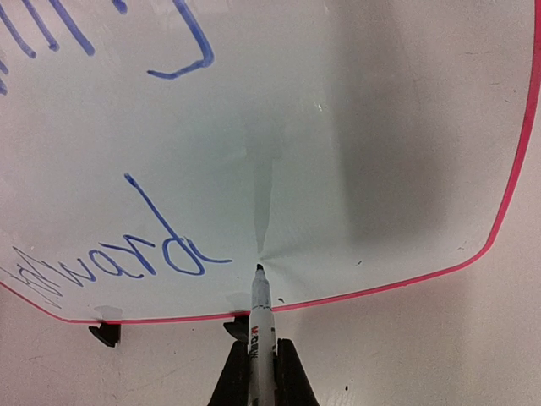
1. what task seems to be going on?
it looks like the gripper is writing or about to write on a whiteboard with a marker.
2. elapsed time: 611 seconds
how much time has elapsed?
611 seconds have elapsed.
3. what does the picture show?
a black gripper holds a white marker with a dark tip up to a whiteboard that has blue handwriting on it.
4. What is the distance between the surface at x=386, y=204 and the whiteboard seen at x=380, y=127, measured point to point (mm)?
Roughly 40 millimeters.
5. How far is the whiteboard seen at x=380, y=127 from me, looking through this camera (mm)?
Roughly 92 millimeters.
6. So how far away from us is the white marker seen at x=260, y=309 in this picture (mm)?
Roughly 109 millimeters.
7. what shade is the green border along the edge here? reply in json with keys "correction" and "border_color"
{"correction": "the border isn't green, it's pinkish red", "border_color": "pinkish red"}
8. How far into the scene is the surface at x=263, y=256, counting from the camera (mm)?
Roughly 147 millimeters.
